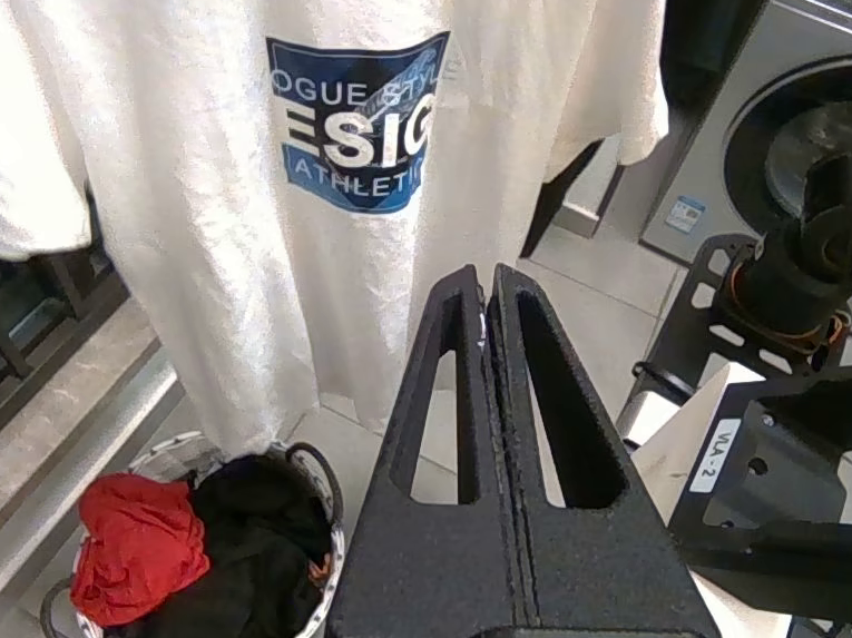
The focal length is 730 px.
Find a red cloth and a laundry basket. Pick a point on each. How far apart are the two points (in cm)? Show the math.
Red cloth: at (144, 559), depth: about 95.1 cm
Laundry basket: at (183, 459), depth: about 110.3 cm
Gap across the image: about 10.2 cm
Depth gap = 110.3 - 95.1 = 15.2 cm
Total distance = sqrt(gap across the image^2 + depth gap^2) = sqrt(10.2^2 + 15.2^2) = 18.3 cm
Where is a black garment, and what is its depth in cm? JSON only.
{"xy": [227, 620], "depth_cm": 96.2}
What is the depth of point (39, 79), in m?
0.47
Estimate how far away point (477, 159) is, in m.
0.63
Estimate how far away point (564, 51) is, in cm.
56.3
